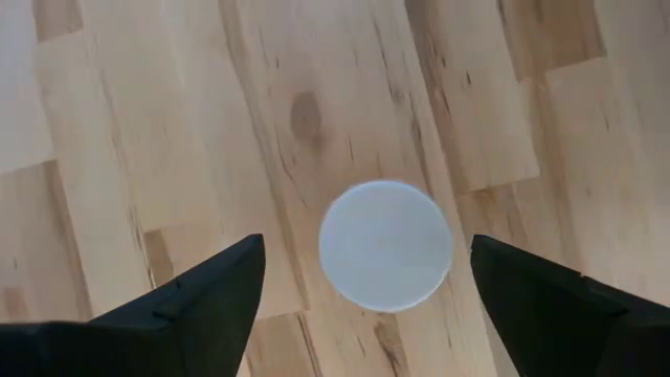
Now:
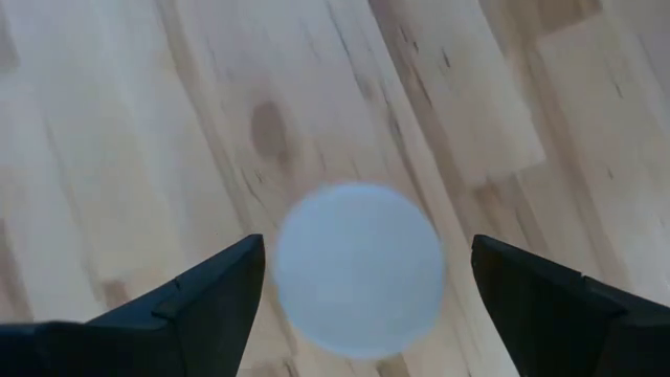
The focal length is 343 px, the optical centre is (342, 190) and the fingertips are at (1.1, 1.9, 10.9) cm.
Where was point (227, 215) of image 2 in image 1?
[263, 189]
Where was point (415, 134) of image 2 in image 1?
[432, 139]
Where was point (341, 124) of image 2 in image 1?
[371, 121]
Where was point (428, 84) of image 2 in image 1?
[450, 97]
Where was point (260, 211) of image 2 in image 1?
[291, 188]
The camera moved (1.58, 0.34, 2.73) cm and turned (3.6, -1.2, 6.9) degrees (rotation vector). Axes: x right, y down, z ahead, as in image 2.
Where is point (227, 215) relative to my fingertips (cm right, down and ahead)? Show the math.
Same point in image 1: (263, 189)
Lens distortion: small
With the camera's turn undone = (263, 189) rotated by (-3.6, 1.2, -6.9) degrees = (272, 220)
Shift in x = 272 - 227 = 45 px
Pixels from centre = 272 - 342 = -70 px
Depth = (focal length * move right - pixels from centre * move ahead) / shift = (343 * 1.58 - (-70) * 2.73) / 45 = (541.94 - (-191.1)) / 45 = 733.04 / 45 = 16.3 cm
Right of the camera = (x - centre x) * depth / focal length = (227 - 342) * 16.3 / 343 = -5.5 cm
Down from the camera = (y - centre y) * depth / focal length = (215 - 190) * 16.3 / 343 = 1.2 cm
From the fingertips = (right, down, depth) - fingertips = (-5.5, 1.2, 16.3) - (1.1, 1.9, 10.9) = (-6.6, -0.7, 5.4) cm
Between the fingers? no
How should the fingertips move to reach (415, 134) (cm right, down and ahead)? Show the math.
Same point in image 1: (432, 139)
Lens distortion: small
With the camera's turn undone = (432, 139) rotated by (-3.6, 1.2, -6.9) degrees = (433, 150)
Shift in x = 433 - 415 = 18 px
Pixels from centre = 433 - 342 = 91 px
Depth = (focal length * move right - pixels from centre * move ahead) / shift = (343 * 1.58 - 91 * 2.73) / 18 = (541.94 - 248.43) / 18 = 293.51 / 18 = 16.3 cm
Right of the camera = (x - centre x) * depth / focal length = (415 - 342) * 16.3 / 343 = 3.5 cm
Down from the camera = (y - centre y) * depth / focal length = (134 - 190) * 16.3 / 343 = -2.7 cm
From the fingertips = (right, down, depth) - fingertips = (3.5, -2.7, 16.3) - (1.1, 1.9, 10.9) = (2.4, -4.6, 5.4) cm
Between the fingers? no
